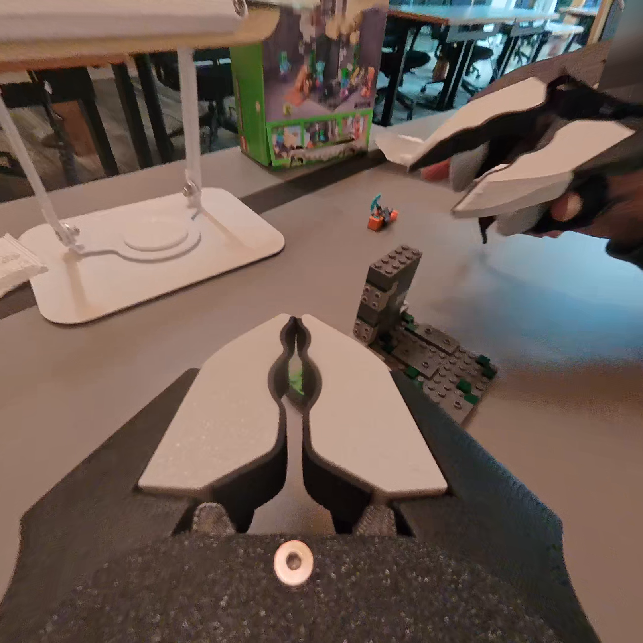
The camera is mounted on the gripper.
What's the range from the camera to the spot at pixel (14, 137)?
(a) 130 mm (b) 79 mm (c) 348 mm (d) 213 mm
d
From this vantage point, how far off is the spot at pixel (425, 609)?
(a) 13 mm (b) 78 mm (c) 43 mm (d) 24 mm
c
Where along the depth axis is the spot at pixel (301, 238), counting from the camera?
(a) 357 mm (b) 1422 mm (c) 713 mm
a
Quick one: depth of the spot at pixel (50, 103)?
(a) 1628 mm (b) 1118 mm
b
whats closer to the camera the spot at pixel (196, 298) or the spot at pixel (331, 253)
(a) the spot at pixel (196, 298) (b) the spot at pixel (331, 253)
a
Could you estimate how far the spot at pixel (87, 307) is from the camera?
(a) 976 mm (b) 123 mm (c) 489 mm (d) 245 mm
d
